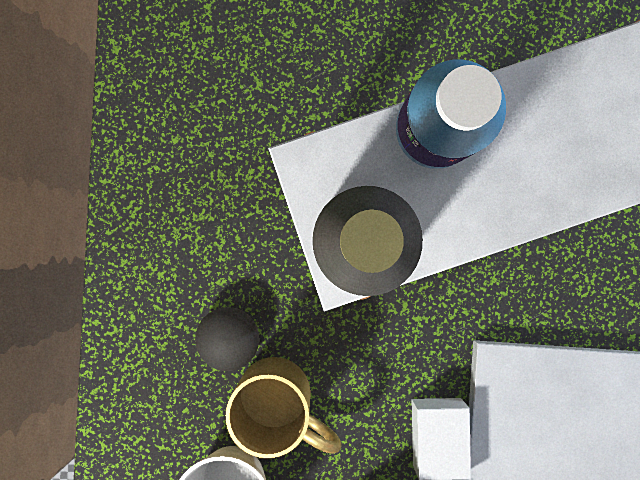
[request] Let me know the depth of pixel column 142, row 180. Round it. Reply in plain English.
[reply] Close to 87cm.
[request] the camera and the mug at column 275, row 411 more than 39cm apart?
[reply] Yes
[request] What depth does the camera see the bottle at column 367, row 240 at? Round it. Reply in plain English.
[reply] 45cm.
[request] So is pixel column 637, row 367 further from the camera than 50cm, would you say?
[reply] Yes
